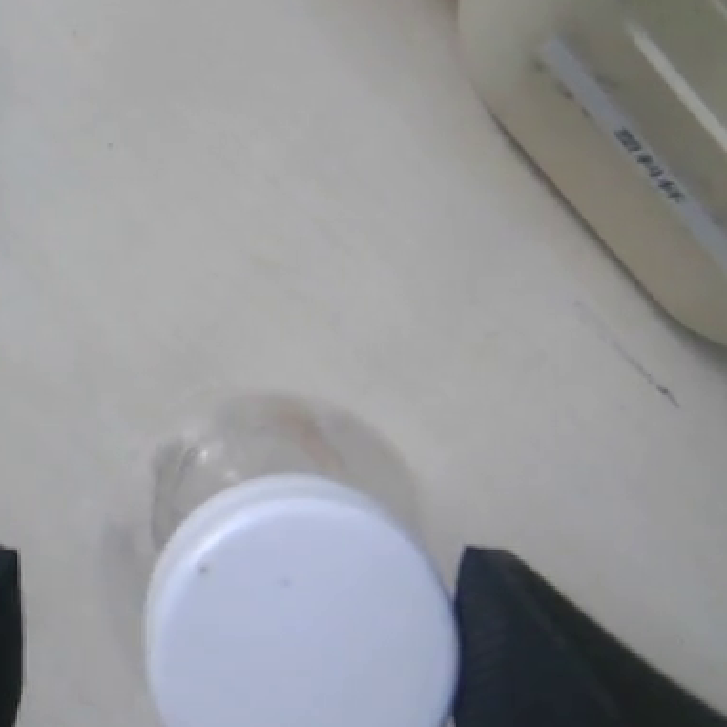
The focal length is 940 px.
### What depth does the camera see the white cap at?
Options: 18mm | 114mm | 33mm | 61mm
114mm

### If I want the jaws centered on the white cap vertically in the wrist view, how far up or down do I go? A rough figure will do.
down 2mm

